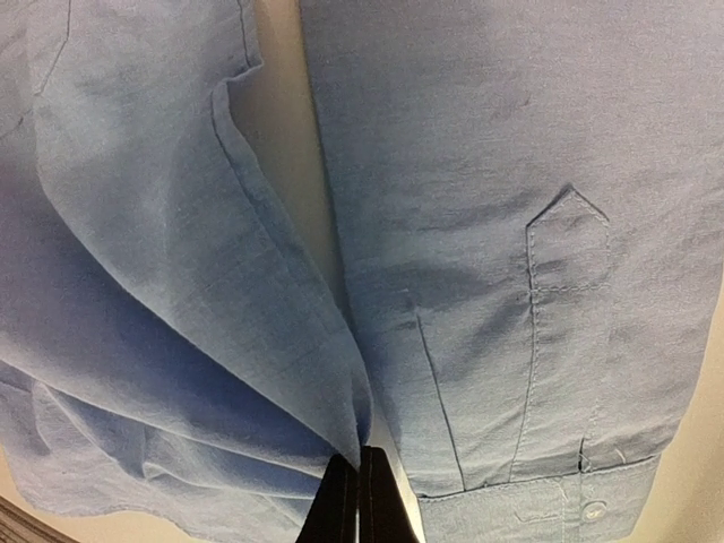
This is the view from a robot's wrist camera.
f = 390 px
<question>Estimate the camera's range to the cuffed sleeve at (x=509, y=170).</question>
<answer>105 mm.</answer>
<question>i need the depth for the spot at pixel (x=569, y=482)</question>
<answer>131 mm.</answer>
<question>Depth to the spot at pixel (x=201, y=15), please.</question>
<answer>98 mm.</answer>
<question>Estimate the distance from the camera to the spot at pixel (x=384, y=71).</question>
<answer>102 mm.</answer>
